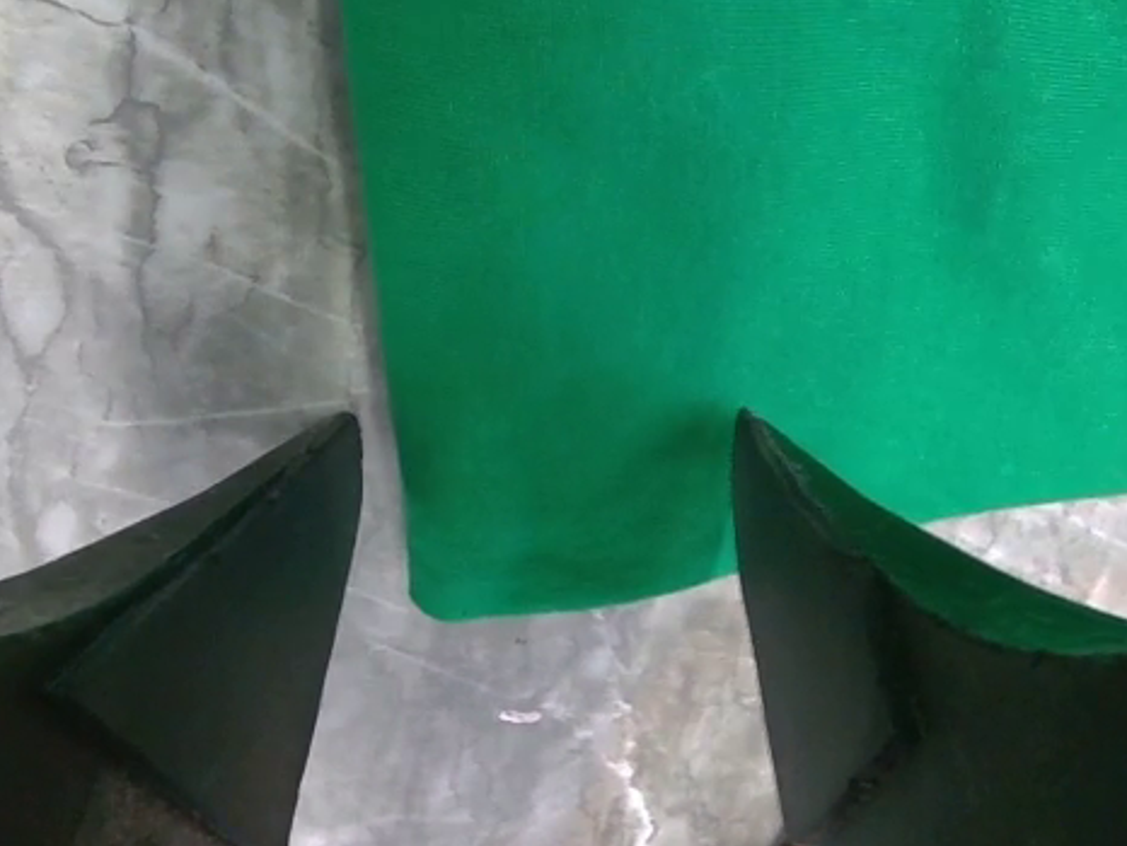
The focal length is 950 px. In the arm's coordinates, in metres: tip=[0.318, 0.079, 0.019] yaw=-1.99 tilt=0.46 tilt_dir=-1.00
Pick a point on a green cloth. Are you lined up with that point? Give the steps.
Green cloth: pixel (864, 95)
Where the gripper would land: (535, 420)
Gap right in the picture ≈ 0.051 m
Gap up in the picture ≈ 0.049 m
Picture right, in the arm's axes = (cos(yaw), sin(yaw)) = (cos(-1.99), sin(-1.99)) = (-0.407, -0.913)
Picture up, in the arm's axes = (-sin(yaw), cos(yaw)) = (0.913, -0.407)
Move = gap right × picture right + gap up × picture up = 0.051 × (-0.407, -0.913) + 0.049 × (0.913, -0.407) = (0.024, -0.067) m
New position = tip + move = (0.318, 0.079) + (0.024, -0.067) = (0.342, 0.012) m
Length of the move = √(0.024² + (-0.067)²) = 0.071 m
Lined up (within 0.02 m)? 0.071 ≥ 0.02, so no
